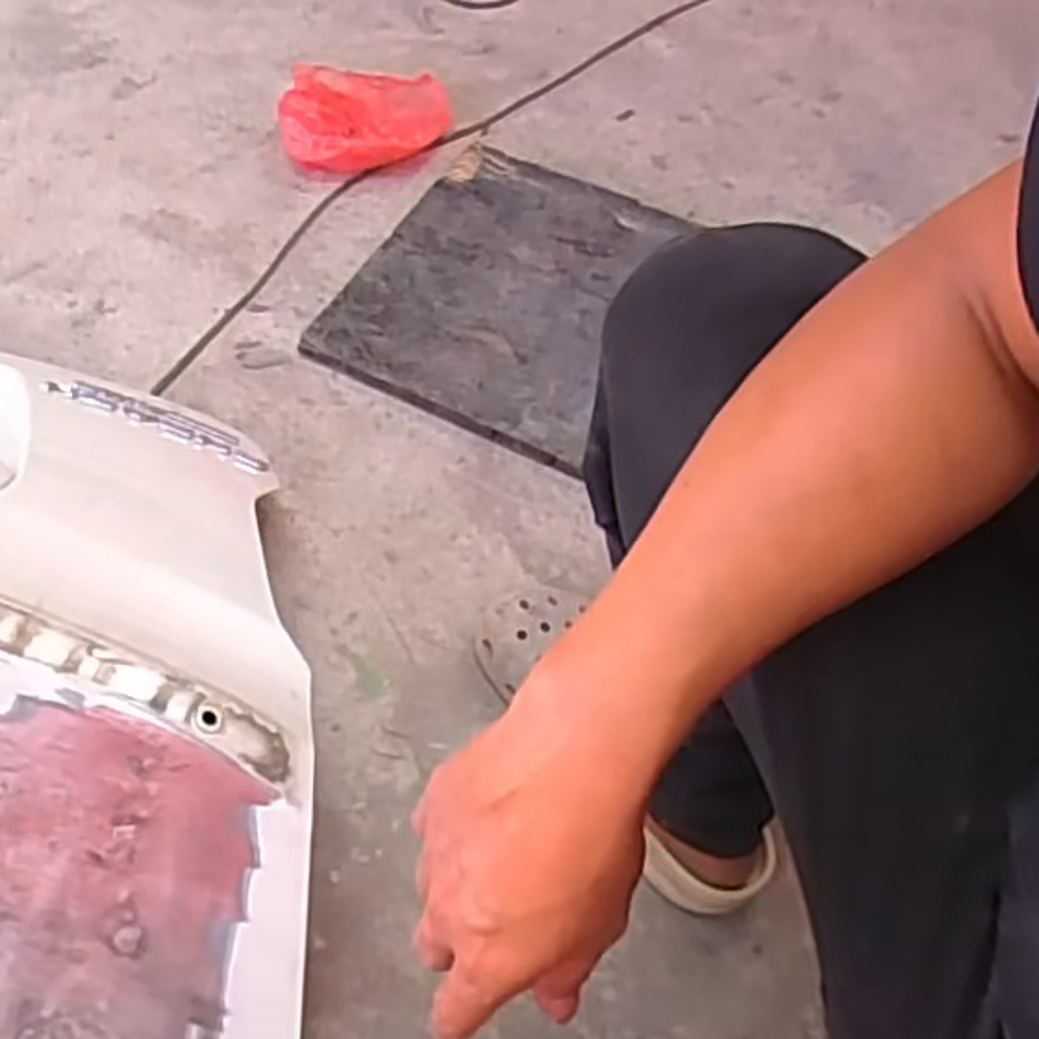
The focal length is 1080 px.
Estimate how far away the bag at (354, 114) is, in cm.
120.2
